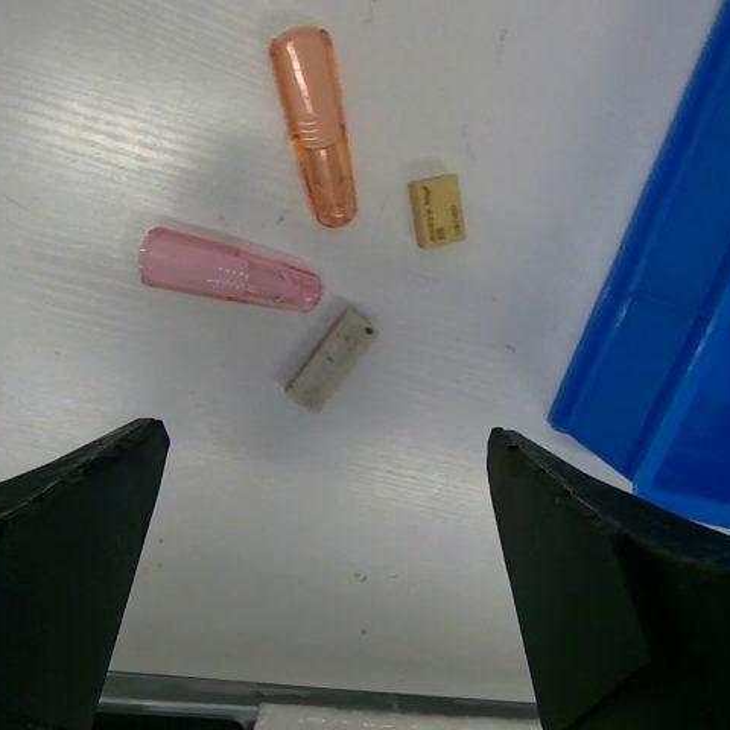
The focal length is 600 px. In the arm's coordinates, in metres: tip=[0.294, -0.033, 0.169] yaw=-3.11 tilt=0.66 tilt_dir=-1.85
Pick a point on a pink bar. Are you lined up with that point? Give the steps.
Pink bar: at (180, 262)
Spot straight below the gripper: (263, 324)
Offset right in the image ≈ -0.038 m
Offset up in the image ≈ 0.032 m
Image right, in the arm's axes = (cos(yaw), sin(yaw)) = (cos(-3.11), sin(-3.11)) = (-1.000, -0.032)
Image up, in the arm's axes = (-sin(yaw), cos(yaw)) = (0.032, -1.000)
Move = offset right · image right + offset up · image up = -0.038 · (-1.000, -0.032) + 0.032 · (0.032, -1.000) = (0.039, -0.031) m
Goal = tip + move = (0.294, -0.033) + (0.039, -0.031) = (0.333, -0.064) m
Distance to move = √(0.039² + (-0.031)²) = 0.050 m
Lined up (within 0.02 m)? 0.050 ≥ 0.02, so no
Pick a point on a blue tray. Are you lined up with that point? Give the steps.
Blue tray: at (727, 227)
Spot straight below the gripper: (263, 324)
Offset right in the image ≈ 0.196 m
Offset up in the image ≈ 0.049 m
Image right, in the arm's axes = (cos(yaw), sin(yaw)) = (cos(-3.11), sin(-3.11)) = (-1.000, -0.032)
Image up, in the arm's axes = (-sin(yaw), cos(yaw)) = (0.032, -1.000)
Move = offset right · image right + offset up · image up = 0.196 · (-1.000, -0.032) + 0.049 · (0.032, -1.000) = (-0.194, -0.055) m
Goal = tip + move = (0.294, -0.033) + (-0.194, -0.055) = (0.100, -0.088) m
Distance to move = √((-0.194)² + (-0.055)²) = 0.202 m
Lined up (within 0.02 m)? 0.202 ≥ 0.02, so no
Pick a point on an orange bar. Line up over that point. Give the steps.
Orange bar: at (304, 64)
Spot straight below the gripper: (263, 324)
Offset right in the image ≈ 0.020 m
Offset up in the image ≈ 0.115 m
Image right, in the arm's axes = (cos(yaw), sin(yaw)) = (cos(-3.11), sin(-3.11)) = (-1.000, -0.032)
Image up, in the arm's axes = (-sin(yaw), cos(yaw)) = (0.032, -1.000)
Move = offset right · image right + offset up · image up = 0.020 · (-1.000, -0.032) + 0.115 · (0.032, -1.000) = (-0.016, -0.116) m
Goal = tip + move = (0.294, -0.033) + (-0.016, -0.116) = (0.278, -0.149) m
Distance to move = √((-0.016)² + (-0.116)²) = 0.117 m
Lined up to begin with (within 0.02 m)? 0.117 ≥ 0.02, so no
